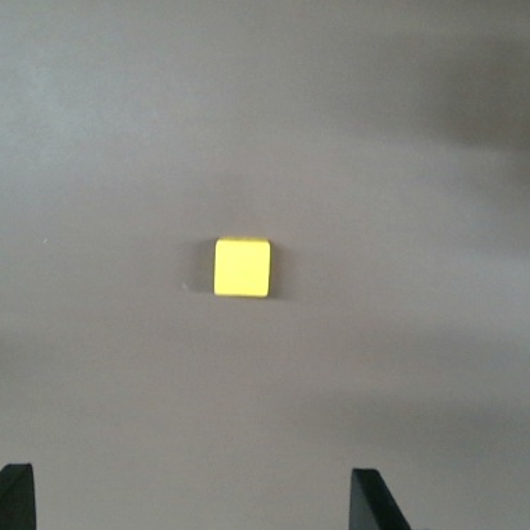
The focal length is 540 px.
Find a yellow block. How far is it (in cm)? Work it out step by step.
Location: (239, 256)
Endpoints: (241, 295), (243, 238)
Size in the image = sqrt((243 - 241)^2 + (295 - 238)^2) = 57 px
Physical size ≈ 5.3 cm
Distance = focal length * physical size / size in the image = 540 * 5.3 / 57 = 50.2 cm
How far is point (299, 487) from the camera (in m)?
0.58
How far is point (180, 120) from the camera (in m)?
0.53
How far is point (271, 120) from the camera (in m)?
0.53
